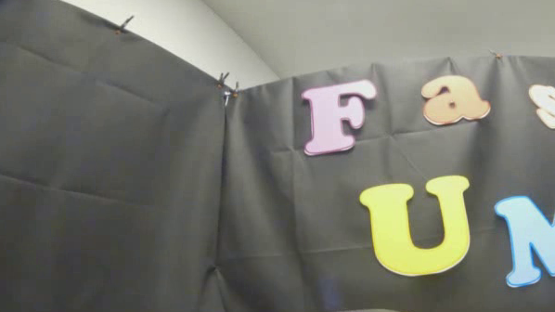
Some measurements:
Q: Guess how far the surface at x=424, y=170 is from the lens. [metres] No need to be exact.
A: About 0.93 m.
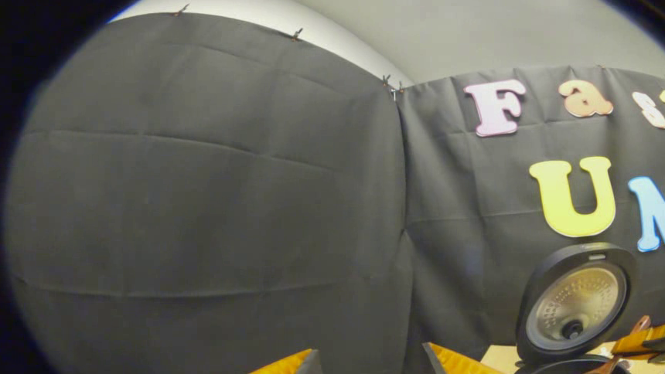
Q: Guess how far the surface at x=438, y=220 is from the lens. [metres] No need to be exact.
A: About 0.96 m.
